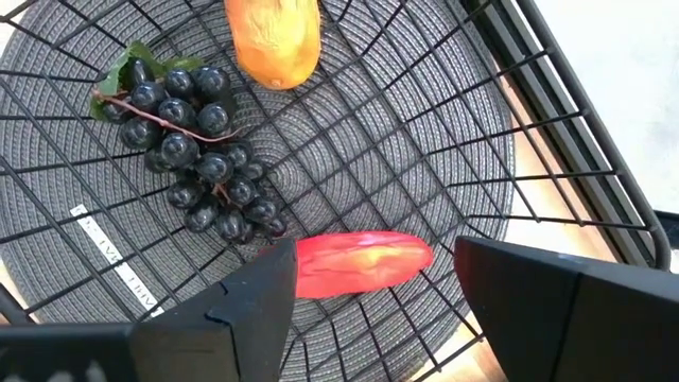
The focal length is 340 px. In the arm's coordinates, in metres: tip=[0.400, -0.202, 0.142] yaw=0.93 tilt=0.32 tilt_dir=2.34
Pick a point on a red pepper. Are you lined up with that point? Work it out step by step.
Red pepper: pixel (363, 261)
Going straight down, the gripper lands at: (350, 209)
Gap right in the picture ≈ 0.007 m
Gap up in the picture ≈ -0.032 m
Picture right, in the arm's axes = (cos(yaw), sin(yaw)) = (cos(0.93), sin(0.93)) = (0.598, 0.802)
Picture up, in the arm's axes = (-sin(yaw), cos(yaw)) = (-0.802, 0.598)
Move = gap right × picture right + gap up × picture up = 0.007 × (0.598, 0.802) + (-0.032) × (-0.802, 0.598) = (0.030, -0.014) m
Goal = tip + move = (0.400, -0.202) + (0.030, -0.014) = (0.430, -0.216) m
Length of the move = √(0.030² + (-0.014)²) = 0.033 m
Lined up (within 0.02 m)? 0.033 ≥ 0.02, so no
